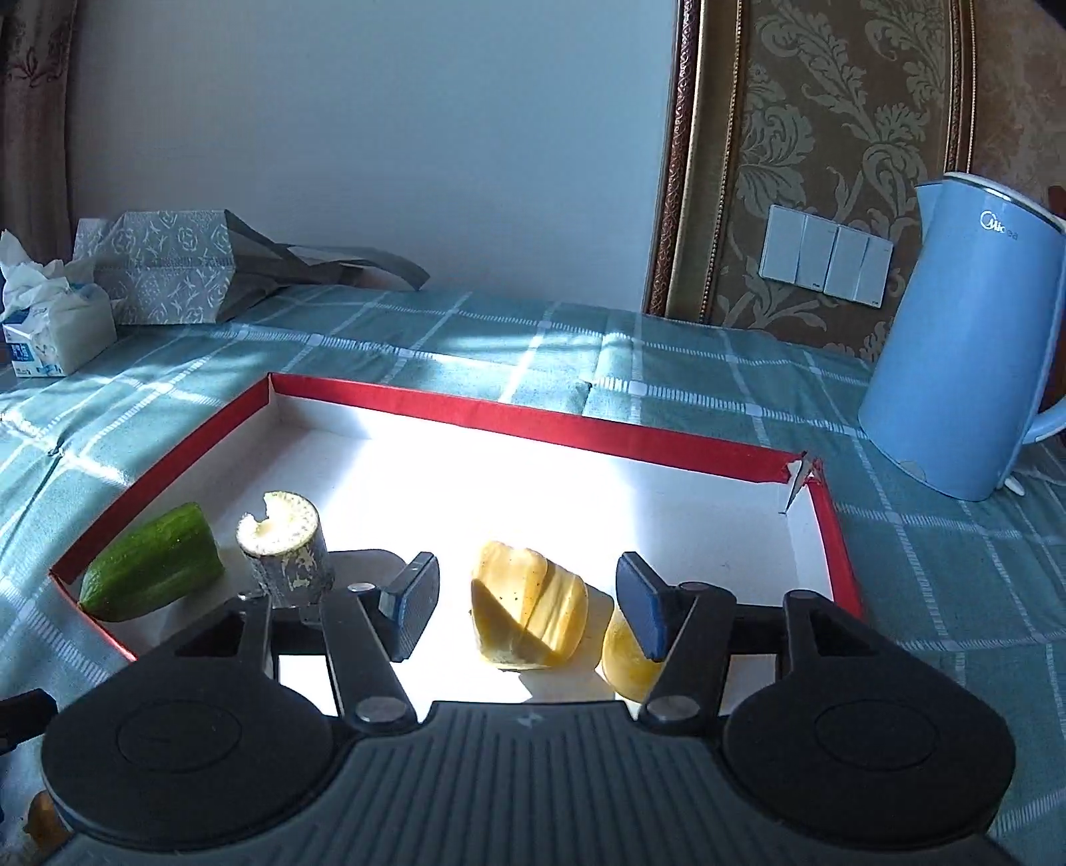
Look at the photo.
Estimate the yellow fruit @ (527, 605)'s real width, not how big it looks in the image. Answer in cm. 4.2
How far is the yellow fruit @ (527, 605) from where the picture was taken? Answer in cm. 16.6
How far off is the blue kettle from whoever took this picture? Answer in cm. 27.9
